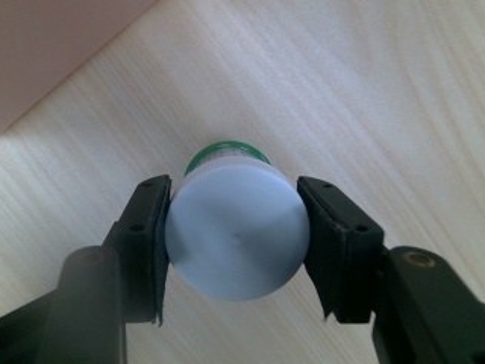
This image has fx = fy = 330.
Looking at the small bottle at pixel <237, 217>, how wide is it?

Approx. 3.9 cm

depth of the small bottle at pixel <237, 217>

Approx. 8.6 cm

